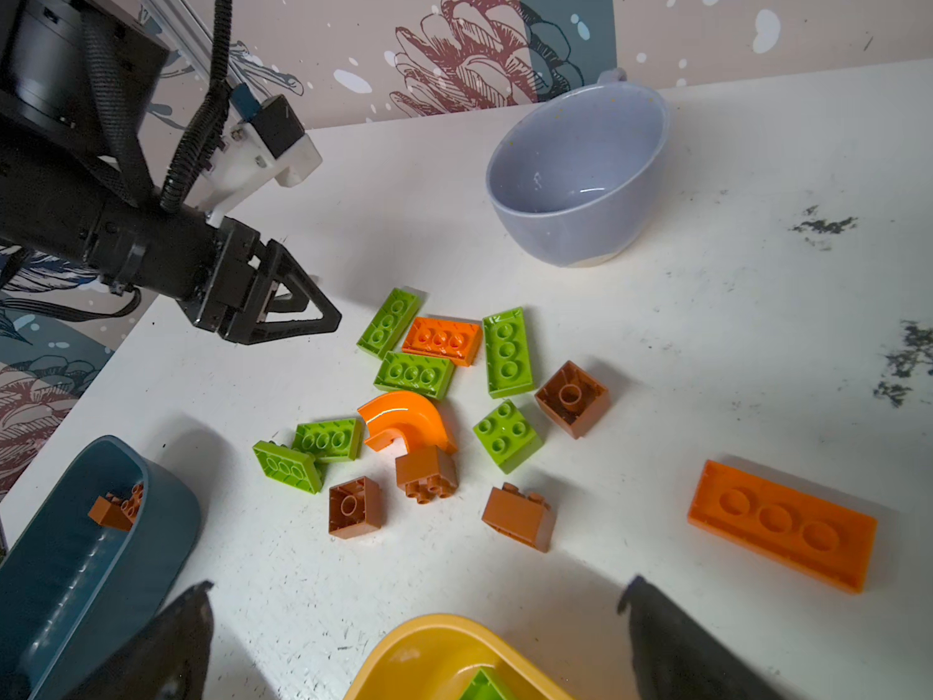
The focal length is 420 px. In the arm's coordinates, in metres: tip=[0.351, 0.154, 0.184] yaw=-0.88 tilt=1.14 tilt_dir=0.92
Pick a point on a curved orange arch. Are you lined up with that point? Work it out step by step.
Curved orange arch: pixel (400, 414)
Spot straight below the gripper: (563, 650)
Offset right in the image ≈ -0.091 m
Offset up in the image ≈ 0.147 m
Image right, in the arm's axes = (cos(yaw), sin(yaw)) = (cos(-0.88), sin(-0.88)) = (0.637, -0.771)
Image up, in the arm's axes = (-sin(yaw), cos(yaw)) = (0.771, 0.637)
Move = offset right × image right + offset up × image up = -0.091 × (0.637, -0.771) + 0.147 × (0.771, 0.637) = (0.055, 0.164) m
New position = tip + move = (0.351, 0.154) + (0.055, 0.164) = (0.406, 0.318) m
Distance to move = √(0.055² + 0.164²) = 0.173 m
Lined up (within 0.02 m)? 0.173 ≥ 0.02, so no
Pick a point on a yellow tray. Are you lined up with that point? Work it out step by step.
Yellow tray: pixel (417, 673)
Spot straight below the gripper: (563, 650)
Offset right in the image ≈ -0.071 m
Offset up in the image ≈ -0.009 m
Image right, in the arm's axes = (cos(yaw), sin(yaw)) = (cos(-0.88), sin(-0.88)) = (0.637, -0.771)
Image up, in the arm's axes = (-sin(yaw), cos(yaw)) = (0.771, 0.637)
Move = offset right × image right + offset up × image up = -0.071 × (0.637, -0.771) + (-0.009) × (0.771, 0.637) = (-0.052, 0.049) m
New position = tip + move = (0.351, 0.154) + (-0.052, 0.049) = (0.299, 0.203) m
Distance to move = √((-0.052)² + 0.049²) = 0.071 m
Lined up (within 0.02 m)? 0.071 ≥ 0.02, so no
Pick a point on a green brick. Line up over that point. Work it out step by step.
Green brick: pixel (508, 437)
Spot straight below the gripper: (563, 650)
Offset right in the image ≈ -0.009 m
Offset up in the image ≈ 0.106 m
Image right, in the arm's axes = (cos(yaw), sin(yaw)) = (cos(-0.88), sin(-0.88)) = (0.637, -0.771)
Image up, in the arm's axes = (-sin(yaw), cos(yaw)) = (0.771, 0.637)
Move = offset right × image right + offset up × image up = -0.009 × (0.637, -0.771) + 0.106 × (0.771, 0.637) = (0.076, 0.074) m
New position = tip + move = (0.351, 0.154) + (0.076, 0.074) = (0.427, 0.228) m
Distance to move = √(0.076² + 0.074²) = 0.106 m
Lined up to begin with (within 0.02 m)? 0.106 ≥ 0.02, so no
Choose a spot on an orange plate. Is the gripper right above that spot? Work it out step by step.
Orange plate: pixel (790, 525)
Spot straight below the gripper: (563, 650)
Offset right in the image ≈ 0.113 m
Offset up in the image ≈ 0.041 m
Image right, in the arm's axes = (cos(yaw), sin(yaw)) = (cos(-0.88), sin(-0.88)) = (0.637, -0.771)
Image up, in the arm's axes = (-sin(yaw), cos(yaw)) = (0.771, 0.637)
Move = offset right × image right + offset up × image up = 0.113 × (0.637, -0.771) + 0.041 × (0.771, 0.637) = (0.104, -0.061) m
New position = tip + move = (0.351, 0.154) + (0.104, -0.061) = (0.455, 0.093) m
Distance to move = √(0.104² + (-0.061)²) = 0.121 m
Lined up (within 0.02 m)? 0.121 ≥ 0.02, so no
